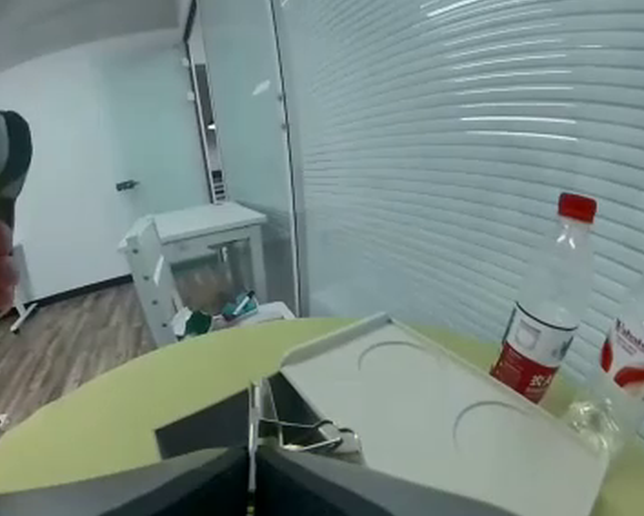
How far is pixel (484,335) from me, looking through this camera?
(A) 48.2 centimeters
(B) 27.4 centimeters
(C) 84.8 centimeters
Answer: (A)
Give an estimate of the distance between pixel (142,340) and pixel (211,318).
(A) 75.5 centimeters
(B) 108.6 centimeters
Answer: (B)
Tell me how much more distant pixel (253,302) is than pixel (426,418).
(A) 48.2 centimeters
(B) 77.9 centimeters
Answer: (B)
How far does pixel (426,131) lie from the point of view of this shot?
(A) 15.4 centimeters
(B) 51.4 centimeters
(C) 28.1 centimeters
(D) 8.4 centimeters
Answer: (B)
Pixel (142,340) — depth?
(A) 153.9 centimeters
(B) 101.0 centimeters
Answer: (A)
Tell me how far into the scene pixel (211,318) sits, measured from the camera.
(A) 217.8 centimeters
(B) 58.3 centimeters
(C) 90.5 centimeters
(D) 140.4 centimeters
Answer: (C)
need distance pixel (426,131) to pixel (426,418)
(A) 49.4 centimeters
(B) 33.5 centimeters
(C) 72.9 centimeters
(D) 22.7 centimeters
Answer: (A)
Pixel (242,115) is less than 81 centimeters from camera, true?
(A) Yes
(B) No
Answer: (B)
